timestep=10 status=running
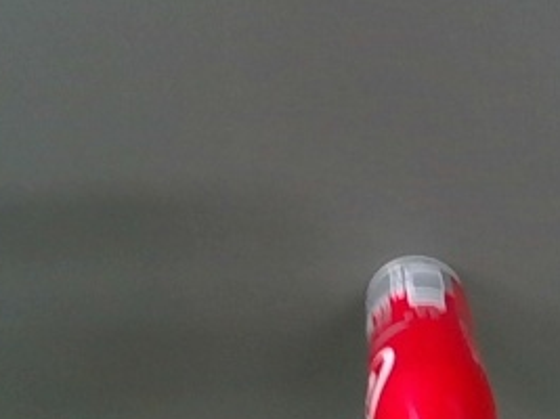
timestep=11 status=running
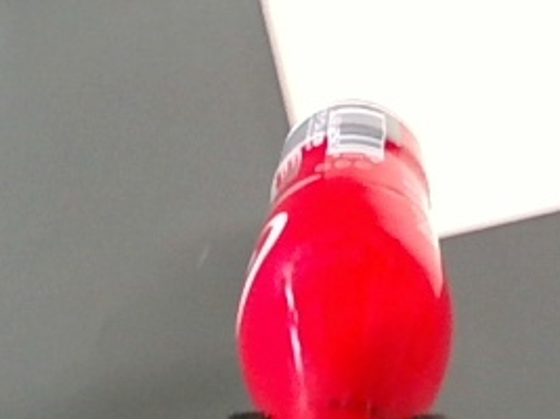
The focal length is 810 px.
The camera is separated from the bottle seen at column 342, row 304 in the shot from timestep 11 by 165 mm.
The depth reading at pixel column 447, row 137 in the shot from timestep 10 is 386 mm.
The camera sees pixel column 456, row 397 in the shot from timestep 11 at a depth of 514 mm.
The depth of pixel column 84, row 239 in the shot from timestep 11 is 517 mm.
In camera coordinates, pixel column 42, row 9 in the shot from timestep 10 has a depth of 381 mm.
